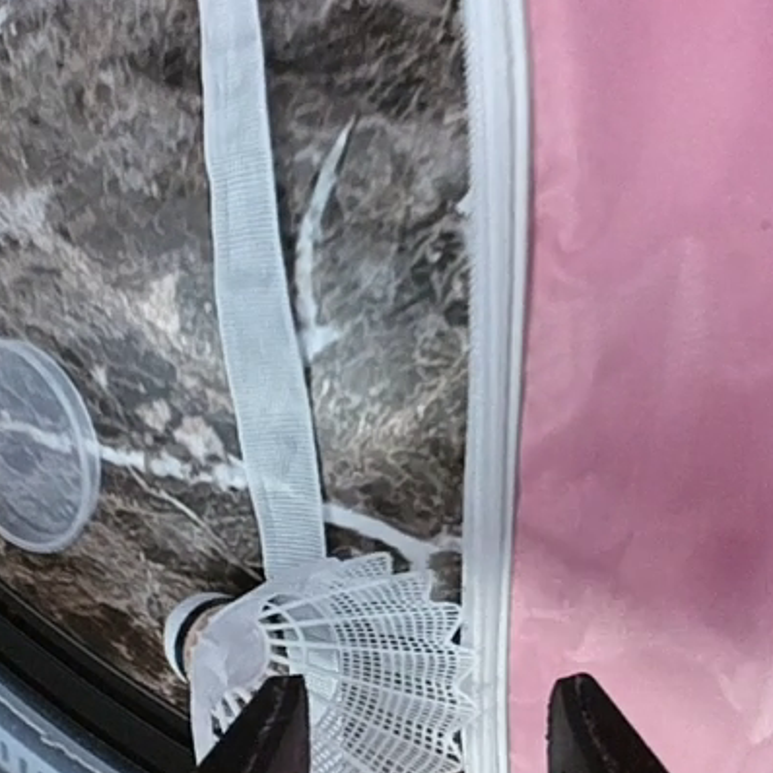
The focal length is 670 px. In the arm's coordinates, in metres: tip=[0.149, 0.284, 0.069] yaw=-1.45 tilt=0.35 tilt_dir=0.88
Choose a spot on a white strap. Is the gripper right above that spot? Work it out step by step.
White strap: at (253, 288)
Going straight down, the gripper lands at: (481, 575)
Offset right in the picture ~ -0.052 m
Offset up in the picture ~ 0.059 m
Picture right, in the arm's axes = (cos(yaw), sin(yaw)) = (cos(-1.45), sin(-1.45)) = (0.121, -0.993)
Picture up, in the arm's axes = (-sin(yaw), cos(yaw)) = (0.993, 0.121)
Move = offset right * picture right + offset up * picture up = -0.052 * (0.121, -0.993) + 0.059 * (0.993, 0.121) = (0.052, 0.059) m
Goal = tip + move = (0.149, 0.284) + (0.052, 0.059) = (0.201, 0.343) m
Length of the move = sqrt(0.052**2 + 0.059**2) = 0.079 m
Lined up (within 0.02 m)? 0.079 >= 0.02, so no
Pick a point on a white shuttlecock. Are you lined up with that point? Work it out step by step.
White shuttlecock: at (356, 628)
Going straight down, the gripper lands at: (481, 575)
Offset right in the picture ~ -0.031 m
Offset up in the picture ~ -0.021 m
Picture right, in the arm's axes = (cos(yaw), sin(yaw)) = (cos(-1.45), sin(-1.45)) = (0.121, -0.993)
Picture up, in the arm's axes = (-sin(yaw), cos(yaw)) = (0.993, 0.121)
Move = offset right * picture right + offset up * picture up = -0.031 * (0.121, -0.993) + (-0.021) * (0.993, 0.121) = (-0.025, 0.028) m
Goal = tip + move = (0.149, 0.284) + (-0.025, 0.028) = (0.124, 0.312) m
Length of the move = sqrt((-0.025)**2 + 0.028**2) = 0.038 m
Lined up (within 0.02 m)? 0.038 >= 0.02, so no
